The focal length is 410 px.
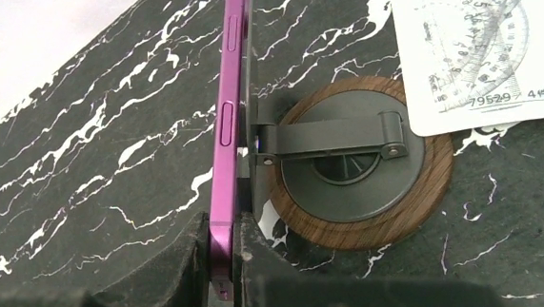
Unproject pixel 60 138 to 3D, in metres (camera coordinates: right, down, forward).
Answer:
(-0.178, -0.013, 0.335)

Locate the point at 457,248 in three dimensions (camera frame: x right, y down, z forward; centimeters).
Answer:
(7.9, 4.1, 17.9)

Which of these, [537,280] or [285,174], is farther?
[285,174]

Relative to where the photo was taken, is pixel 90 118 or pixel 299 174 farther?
pixel 90 118

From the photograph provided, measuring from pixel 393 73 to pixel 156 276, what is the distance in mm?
182

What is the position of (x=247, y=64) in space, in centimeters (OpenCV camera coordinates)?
(-1.0, -3.4, 16.1)

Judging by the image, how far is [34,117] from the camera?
366 millimetres

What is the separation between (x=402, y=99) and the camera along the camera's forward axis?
20.9 centimetres

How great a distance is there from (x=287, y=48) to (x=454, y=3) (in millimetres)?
97

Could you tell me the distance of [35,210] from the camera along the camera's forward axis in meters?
0.312

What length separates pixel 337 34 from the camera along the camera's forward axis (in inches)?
10.03

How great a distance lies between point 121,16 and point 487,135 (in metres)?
0.314

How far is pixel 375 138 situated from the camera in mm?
188

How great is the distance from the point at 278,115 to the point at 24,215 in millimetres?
226

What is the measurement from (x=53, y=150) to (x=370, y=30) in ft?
0.863

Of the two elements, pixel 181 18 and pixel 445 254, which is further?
pixel 181 18

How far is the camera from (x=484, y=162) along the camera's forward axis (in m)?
0.190

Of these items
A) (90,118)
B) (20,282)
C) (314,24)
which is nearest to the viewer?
(314,24)

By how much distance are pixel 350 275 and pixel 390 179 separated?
4.8 cm

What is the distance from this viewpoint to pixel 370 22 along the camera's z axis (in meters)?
0.248

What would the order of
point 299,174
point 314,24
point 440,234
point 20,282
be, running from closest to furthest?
point 440,234 < point 299,174 < point 314,24 < point 20,282

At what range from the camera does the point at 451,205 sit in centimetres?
18.8

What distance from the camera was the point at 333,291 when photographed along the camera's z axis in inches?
1.30
